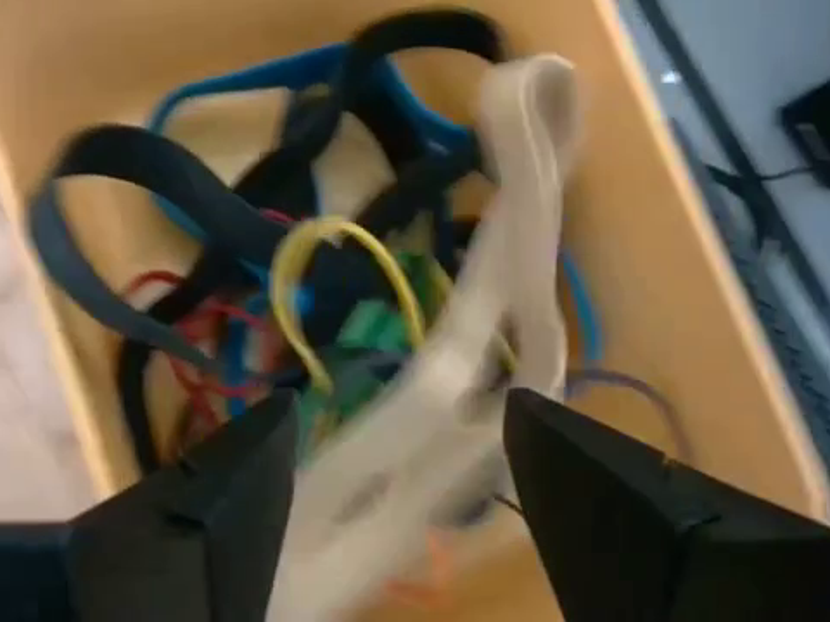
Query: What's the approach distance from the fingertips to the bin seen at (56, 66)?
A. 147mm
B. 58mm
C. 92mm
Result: B
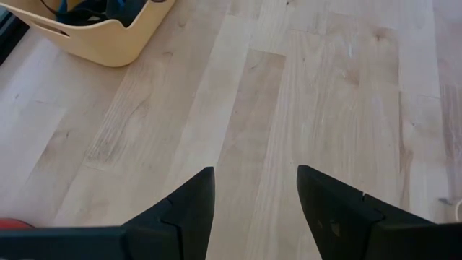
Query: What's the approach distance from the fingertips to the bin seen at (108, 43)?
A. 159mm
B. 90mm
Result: A
